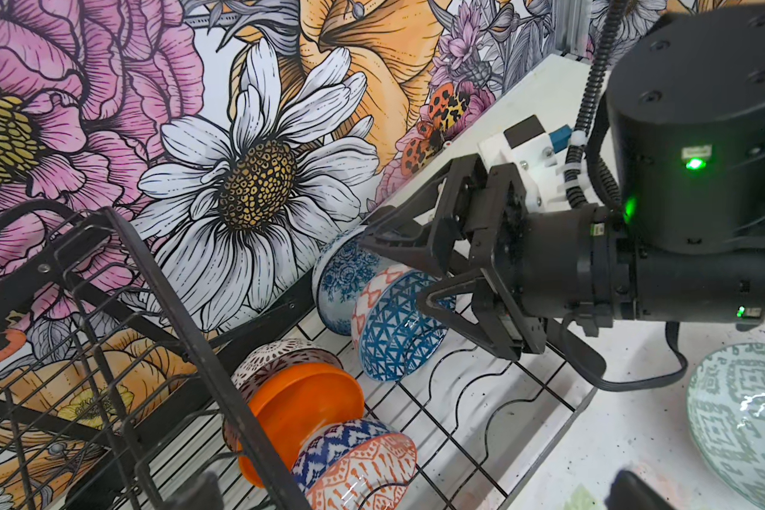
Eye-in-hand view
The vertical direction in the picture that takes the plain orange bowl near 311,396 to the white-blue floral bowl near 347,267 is up.
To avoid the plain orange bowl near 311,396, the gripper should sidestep right.
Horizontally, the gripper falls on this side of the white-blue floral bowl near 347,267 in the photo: right
